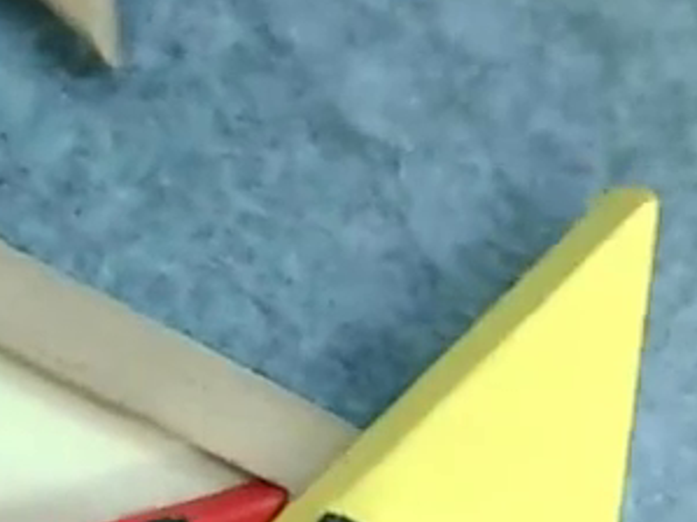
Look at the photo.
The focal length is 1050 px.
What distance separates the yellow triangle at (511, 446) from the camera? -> approx. 4.8 in
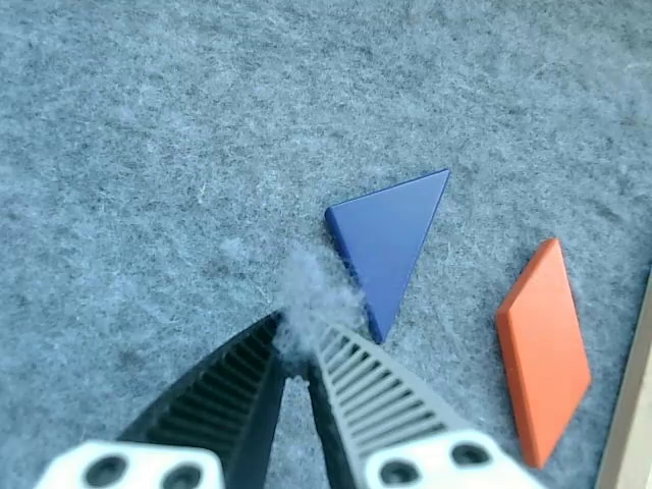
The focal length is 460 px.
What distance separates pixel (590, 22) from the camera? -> approx. 7.4 in
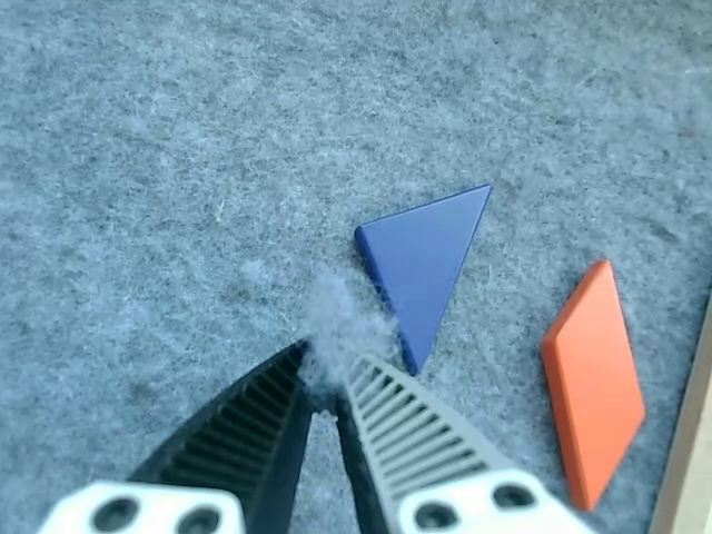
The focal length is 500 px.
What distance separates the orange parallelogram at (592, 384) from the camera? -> approx. 5.7 in
